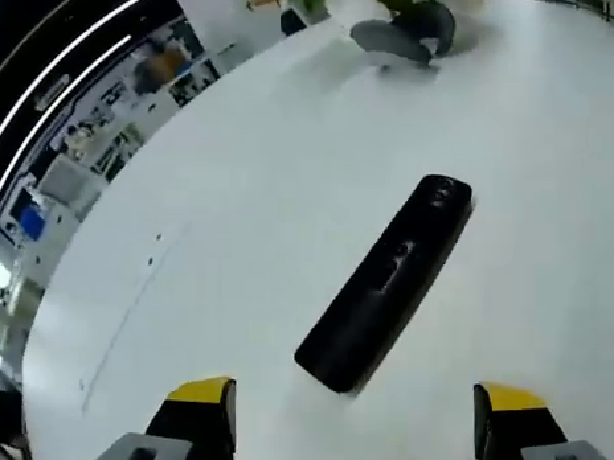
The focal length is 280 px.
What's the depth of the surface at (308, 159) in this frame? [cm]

~28.4 centimeters

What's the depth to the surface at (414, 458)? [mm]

~100 millimeters

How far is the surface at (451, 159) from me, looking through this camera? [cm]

~20.7 centimeters

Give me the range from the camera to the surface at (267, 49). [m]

~0.837 meters

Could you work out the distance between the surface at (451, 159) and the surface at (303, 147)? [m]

~0.160 meters

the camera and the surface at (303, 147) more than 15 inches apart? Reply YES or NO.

NO

